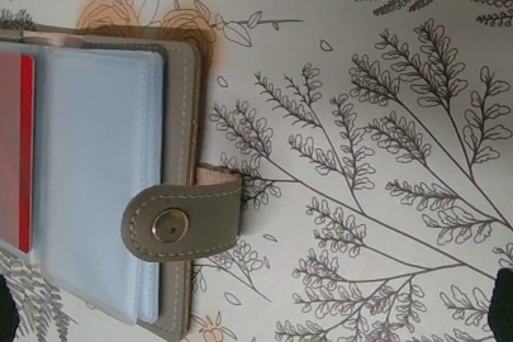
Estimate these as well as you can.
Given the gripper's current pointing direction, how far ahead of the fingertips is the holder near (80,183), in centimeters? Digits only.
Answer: 8.8
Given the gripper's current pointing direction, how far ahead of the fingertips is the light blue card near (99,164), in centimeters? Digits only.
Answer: 8.4
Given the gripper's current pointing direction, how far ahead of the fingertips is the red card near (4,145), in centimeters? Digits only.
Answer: 12.0
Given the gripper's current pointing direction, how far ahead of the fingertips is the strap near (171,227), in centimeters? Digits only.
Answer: 3.9
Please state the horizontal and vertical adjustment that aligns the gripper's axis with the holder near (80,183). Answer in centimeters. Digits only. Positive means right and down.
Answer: -6.4, 3.3
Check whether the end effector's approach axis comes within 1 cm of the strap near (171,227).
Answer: Nope.
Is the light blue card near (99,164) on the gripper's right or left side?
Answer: left
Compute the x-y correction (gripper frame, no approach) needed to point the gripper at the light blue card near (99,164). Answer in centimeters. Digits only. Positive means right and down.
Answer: -5.4, 2.3
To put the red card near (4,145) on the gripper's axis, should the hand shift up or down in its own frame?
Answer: down
